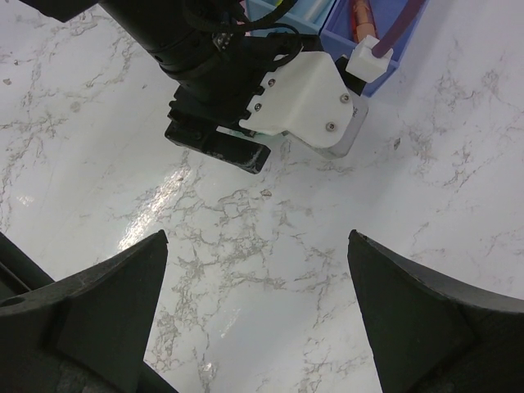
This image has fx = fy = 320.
(1) How far must the jaws travel forward to reach the level of the end light blue bin at pixel column 336, row 45, in centimeters?
Solution: Approximately 21.0 cm
(2) The end light blue bin at pixel column 336, row 45 - right of the hand or not?
Solution: Yes
